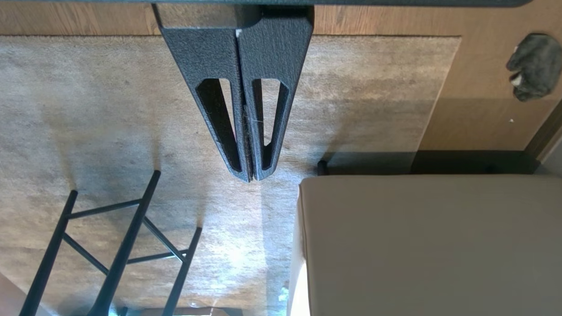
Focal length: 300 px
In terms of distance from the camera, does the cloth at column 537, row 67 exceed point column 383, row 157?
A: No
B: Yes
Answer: A
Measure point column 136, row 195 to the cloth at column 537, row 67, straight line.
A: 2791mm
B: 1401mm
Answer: B
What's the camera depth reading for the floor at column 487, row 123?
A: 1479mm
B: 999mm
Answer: B
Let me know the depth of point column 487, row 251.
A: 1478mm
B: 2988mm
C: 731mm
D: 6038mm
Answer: C
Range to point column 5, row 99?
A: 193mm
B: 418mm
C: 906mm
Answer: C
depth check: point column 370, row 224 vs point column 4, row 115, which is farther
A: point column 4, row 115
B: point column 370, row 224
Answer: A
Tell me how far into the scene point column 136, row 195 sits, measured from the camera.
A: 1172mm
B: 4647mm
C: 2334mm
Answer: A
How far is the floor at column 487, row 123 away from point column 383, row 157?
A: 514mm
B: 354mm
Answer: B
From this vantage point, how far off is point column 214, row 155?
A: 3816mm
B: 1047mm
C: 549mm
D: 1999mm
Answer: B
